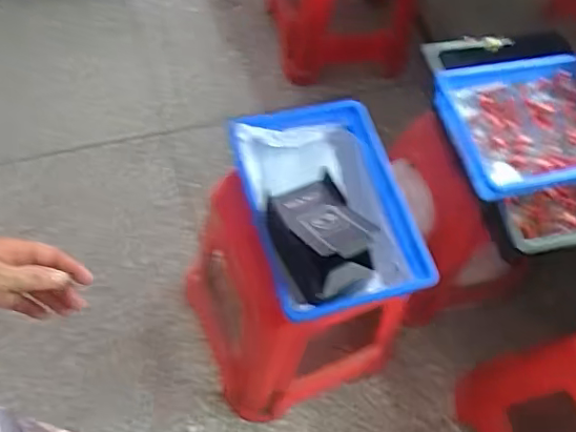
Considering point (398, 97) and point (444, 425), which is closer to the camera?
point (444, 425)

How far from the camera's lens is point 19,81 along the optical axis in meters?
1.679

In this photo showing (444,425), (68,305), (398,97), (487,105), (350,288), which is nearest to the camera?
(68,305)

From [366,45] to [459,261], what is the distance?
640 mm

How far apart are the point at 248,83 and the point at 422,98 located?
1.557 ft

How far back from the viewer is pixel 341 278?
0.876m

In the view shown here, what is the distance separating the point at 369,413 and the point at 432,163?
0.550 metres

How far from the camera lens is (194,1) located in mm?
1862

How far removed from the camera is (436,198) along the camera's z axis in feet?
4.111

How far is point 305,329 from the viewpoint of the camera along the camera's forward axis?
107.1 cm

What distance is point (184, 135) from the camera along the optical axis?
158.8 cm

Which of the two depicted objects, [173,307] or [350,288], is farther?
[173,307]

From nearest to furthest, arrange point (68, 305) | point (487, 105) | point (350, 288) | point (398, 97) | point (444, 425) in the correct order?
point (68, 305) < point (350, 288) < point (487, 105) < point (444, 425) < point (398, 97)

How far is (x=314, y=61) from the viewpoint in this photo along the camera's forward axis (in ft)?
5.651

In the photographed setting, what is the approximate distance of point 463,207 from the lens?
123.8cm

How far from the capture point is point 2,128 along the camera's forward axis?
62.92 inches

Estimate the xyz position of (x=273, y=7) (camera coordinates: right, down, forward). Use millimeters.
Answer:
(-41, -612, 1799)

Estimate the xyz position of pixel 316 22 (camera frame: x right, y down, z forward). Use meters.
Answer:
(0.078, -0.519, 1.635)

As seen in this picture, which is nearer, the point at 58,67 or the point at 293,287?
the point at 293,287

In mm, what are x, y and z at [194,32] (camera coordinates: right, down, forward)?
(-271, -539, 1807)

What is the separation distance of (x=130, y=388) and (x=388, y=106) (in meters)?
0.976

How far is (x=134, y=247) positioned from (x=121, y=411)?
372 mm

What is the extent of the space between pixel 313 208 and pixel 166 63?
104.6 cm
